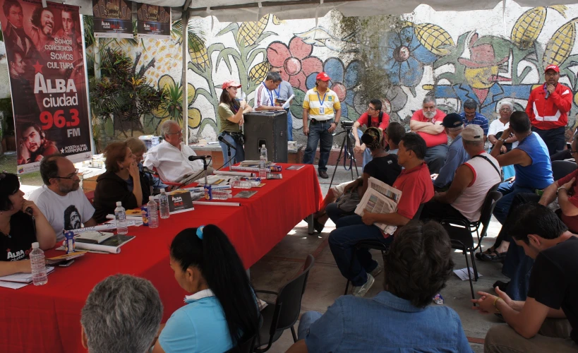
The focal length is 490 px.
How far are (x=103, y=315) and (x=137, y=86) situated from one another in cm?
1041

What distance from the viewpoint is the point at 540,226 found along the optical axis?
8.52 ft

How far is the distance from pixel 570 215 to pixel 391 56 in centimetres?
638

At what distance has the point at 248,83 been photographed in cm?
1056

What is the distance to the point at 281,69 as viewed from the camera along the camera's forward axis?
1024 cm

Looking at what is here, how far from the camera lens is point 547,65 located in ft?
28.7

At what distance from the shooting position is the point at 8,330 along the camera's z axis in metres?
2.49

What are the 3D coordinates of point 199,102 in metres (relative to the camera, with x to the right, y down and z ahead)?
(-2.02, -1.66, 11.06)

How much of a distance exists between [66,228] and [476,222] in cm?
347

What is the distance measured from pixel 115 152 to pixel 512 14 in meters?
7.71

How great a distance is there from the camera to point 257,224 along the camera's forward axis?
425 cm

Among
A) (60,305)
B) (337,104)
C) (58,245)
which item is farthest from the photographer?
(337,104)

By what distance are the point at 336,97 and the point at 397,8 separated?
287 cm

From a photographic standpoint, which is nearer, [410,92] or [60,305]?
[60,305]

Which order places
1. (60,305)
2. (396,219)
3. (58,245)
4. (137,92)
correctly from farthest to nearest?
1. (137,92)
2. (396,219)
3. (58,245)
4. (60,305)

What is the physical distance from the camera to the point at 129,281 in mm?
1726

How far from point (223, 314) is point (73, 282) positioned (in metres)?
1.02

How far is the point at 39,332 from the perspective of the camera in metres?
2.45

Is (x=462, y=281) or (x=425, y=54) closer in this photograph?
(x=462, y=281)

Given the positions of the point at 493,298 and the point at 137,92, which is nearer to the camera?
the point at 493,298

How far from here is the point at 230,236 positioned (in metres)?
3.77

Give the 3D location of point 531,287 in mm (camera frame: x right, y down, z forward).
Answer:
(1209, 554, 2443)

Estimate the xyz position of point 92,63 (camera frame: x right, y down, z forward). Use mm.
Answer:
(-4624, -2660, 11523)
